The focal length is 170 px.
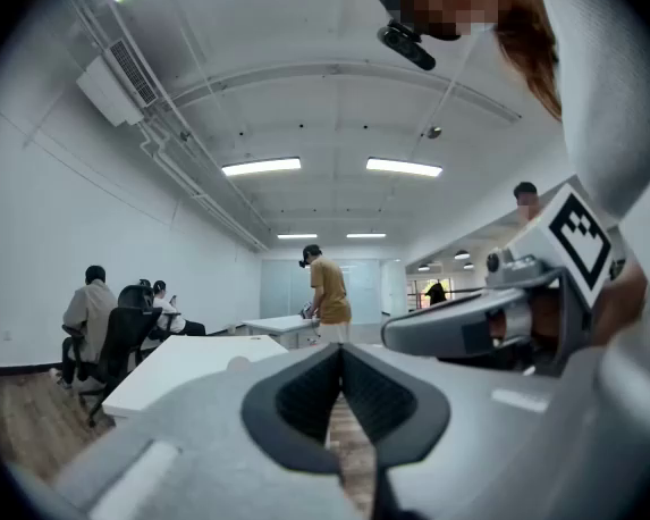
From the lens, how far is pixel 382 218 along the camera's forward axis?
5139 mm

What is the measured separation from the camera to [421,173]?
6.937 feet

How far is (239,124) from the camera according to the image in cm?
214.9

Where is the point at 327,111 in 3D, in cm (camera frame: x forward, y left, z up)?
(206.3, -1.0, 220.7)

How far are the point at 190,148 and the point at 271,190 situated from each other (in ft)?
7.244

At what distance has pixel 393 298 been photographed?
5567 millimetres

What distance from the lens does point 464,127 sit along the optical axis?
1874mm

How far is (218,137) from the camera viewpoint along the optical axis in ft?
7.647

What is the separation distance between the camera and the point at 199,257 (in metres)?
3.119

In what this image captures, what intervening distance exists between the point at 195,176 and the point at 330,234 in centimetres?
442.5

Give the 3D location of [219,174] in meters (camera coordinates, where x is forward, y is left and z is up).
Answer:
(2.940, 2.139, 1.717)

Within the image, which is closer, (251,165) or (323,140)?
(251,165)

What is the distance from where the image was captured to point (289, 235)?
16.624ft

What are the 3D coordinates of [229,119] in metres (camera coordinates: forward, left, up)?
(2.021, 1.506, 2.169)

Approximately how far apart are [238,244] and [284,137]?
10.588 ft

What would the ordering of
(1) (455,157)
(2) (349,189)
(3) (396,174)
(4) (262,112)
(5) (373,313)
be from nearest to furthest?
1. (4) (262,112)
2. (1) (455,157)
3. (3) (396,174)
4. (2) (349,189)
5. (5) (373,313)

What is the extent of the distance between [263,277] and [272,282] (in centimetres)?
38.5

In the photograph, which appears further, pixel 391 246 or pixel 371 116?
pixel 391 246

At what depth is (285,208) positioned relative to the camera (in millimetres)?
4979

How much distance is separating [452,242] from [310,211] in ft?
13.268

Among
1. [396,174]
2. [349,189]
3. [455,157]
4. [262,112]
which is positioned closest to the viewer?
[262,112]

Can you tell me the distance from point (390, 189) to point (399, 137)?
5.088 ft

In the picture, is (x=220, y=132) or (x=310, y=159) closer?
(x=220, y=132)
